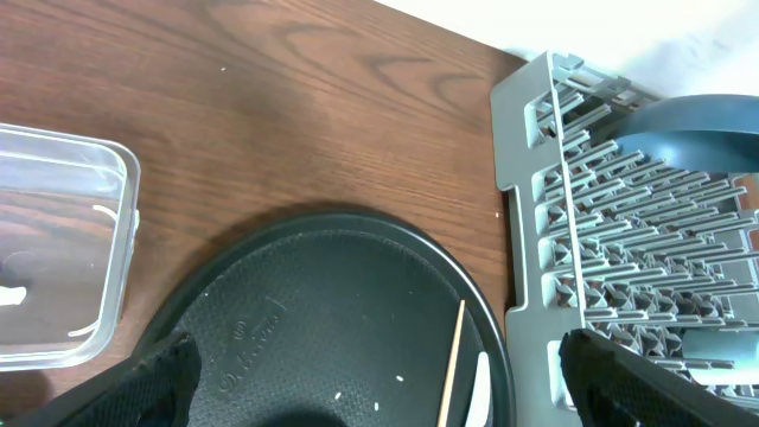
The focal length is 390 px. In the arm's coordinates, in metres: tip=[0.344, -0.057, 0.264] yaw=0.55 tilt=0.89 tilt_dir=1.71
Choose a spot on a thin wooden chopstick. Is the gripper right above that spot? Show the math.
Thin wooden chopstick: pixel (459, 319)
Where the gripper would land: (237, 345)
Gap right in the image ≈ 0.226 m
Gap up in the image ≈ 0.030 m
Image right, in the arm's axes = (cos(yaw), sin(yaw)) = (cos(0.55), sin(0.55)) = (0.853, 0.523)
Image up, in the arm's axes = (-sin(yaw), cos(yaw)) = (-0.523, 0.853)
Move = gap right × image right + gap up × image up = 0.226 × (0.853, 0.523) + 0.030 × (-0.523, 0.853) = (0.177, 0.144) m
New position = tip + move = (0.344, -0.057) + (0.177, 0.144) = (0.521, 0.087) m
Distance to move = √(0.177² + 0.144²) = 0.228 m
Lined up (within 0.02 m)? 0.228 ≥ 0.02, so no
